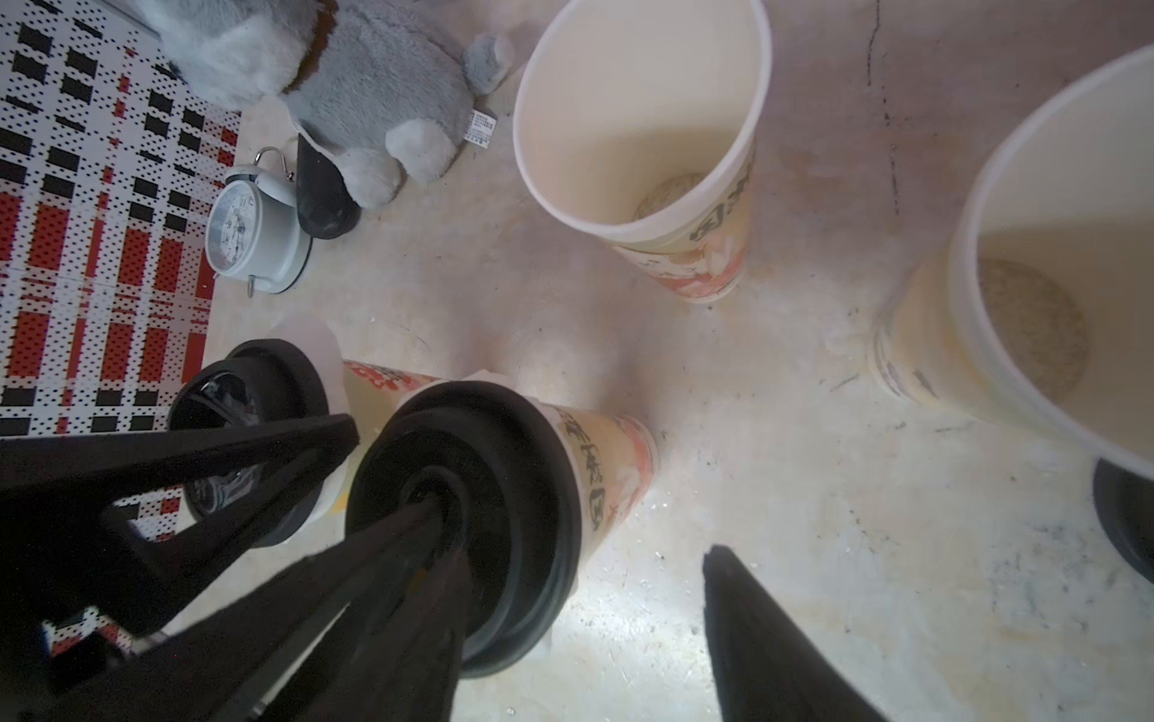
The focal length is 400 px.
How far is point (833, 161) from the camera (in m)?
0.262
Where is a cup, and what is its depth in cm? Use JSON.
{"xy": [643, 91], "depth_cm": 17.8}
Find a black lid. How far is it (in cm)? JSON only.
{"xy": [470, 447], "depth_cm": 12.4}
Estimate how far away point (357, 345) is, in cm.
42.7
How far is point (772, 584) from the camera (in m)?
0.251
